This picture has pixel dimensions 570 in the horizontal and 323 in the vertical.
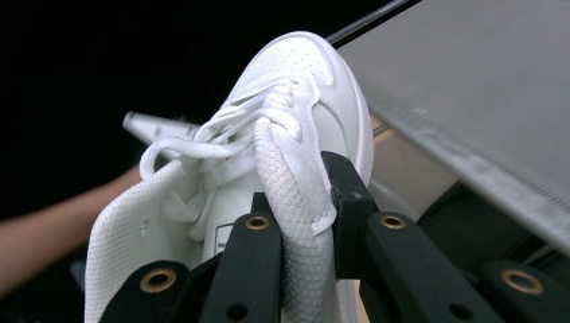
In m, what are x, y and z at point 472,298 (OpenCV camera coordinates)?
(0.032, 0.023, 0.049)

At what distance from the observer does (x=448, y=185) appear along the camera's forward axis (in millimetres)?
395

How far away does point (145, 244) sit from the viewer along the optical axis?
0.308 feet

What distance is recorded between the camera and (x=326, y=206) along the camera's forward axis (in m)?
0.079

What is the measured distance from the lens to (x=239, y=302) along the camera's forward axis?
1.93 inches

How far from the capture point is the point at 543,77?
0.229m

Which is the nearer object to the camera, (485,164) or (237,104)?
(237,104)

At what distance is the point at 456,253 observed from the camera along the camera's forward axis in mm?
306

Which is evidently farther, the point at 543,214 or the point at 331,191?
the point at 543,214

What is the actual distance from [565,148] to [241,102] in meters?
0.206

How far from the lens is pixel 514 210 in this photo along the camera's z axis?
16.5cm

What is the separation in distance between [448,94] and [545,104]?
0.065 meters

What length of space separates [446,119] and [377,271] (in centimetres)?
20.9

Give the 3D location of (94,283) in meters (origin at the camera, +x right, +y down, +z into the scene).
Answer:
(-0.054, 0.035, 0.082)

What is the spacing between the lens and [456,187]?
347 mm

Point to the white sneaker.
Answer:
(296,115)

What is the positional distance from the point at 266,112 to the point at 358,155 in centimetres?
6.0

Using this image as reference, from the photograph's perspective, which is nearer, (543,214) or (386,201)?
(543,214)
